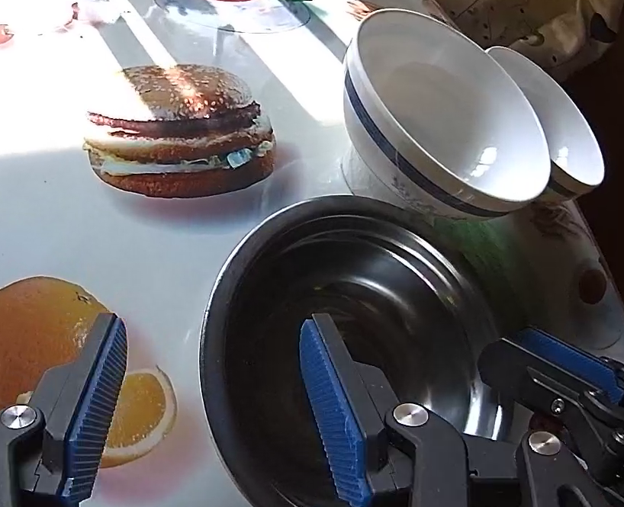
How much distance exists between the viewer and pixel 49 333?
145 mm

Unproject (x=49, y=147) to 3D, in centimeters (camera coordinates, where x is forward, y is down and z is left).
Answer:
(17.4, -4.5, 11.1)

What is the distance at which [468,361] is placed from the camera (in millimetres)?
189

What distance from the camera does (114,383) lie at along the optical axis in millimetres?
100

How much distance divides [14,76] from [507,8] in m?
0.613

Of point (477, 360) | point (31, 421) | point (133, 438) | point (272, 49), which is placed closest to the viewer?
point (31, 421)

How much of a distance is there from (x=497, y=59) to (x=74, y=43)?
0.859ft

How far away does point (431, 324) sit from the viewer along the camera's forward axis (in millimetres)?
196

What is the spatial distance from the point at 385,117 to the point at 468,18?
0.476 m

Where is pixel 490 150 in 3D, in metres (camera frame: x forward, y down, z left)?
(0.231, -0.051, -0.096)

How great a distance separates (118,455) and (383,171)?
14.6cm

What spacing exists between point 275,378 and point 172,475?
1.99 inches

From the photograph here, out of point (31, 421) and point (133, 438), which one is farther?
point (133, 438)

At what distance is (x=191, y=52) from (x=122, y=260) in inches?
5.23

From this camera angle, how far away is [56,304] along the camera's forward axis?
0.493ft

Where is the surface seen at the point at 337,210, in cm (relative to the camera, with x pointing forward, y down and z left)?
(17.6, -1.6, -1.0)

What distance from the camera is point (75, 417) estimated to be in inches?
2.95

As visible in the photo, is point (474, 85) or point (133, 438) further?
point (474, 85)

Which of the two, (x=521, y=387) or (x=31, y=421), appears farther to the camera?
(x=521, y=387)

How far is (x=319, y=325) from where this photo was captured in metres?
0.117

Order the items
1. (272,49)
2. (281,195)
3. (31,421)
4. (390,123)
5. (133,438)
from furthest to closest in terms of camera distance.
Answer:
(272,49), (281,195), (390,123), (133,438), (31,421)

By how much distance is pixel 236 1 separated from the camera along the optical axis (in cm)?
27.9

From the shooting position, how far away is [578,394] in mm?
139
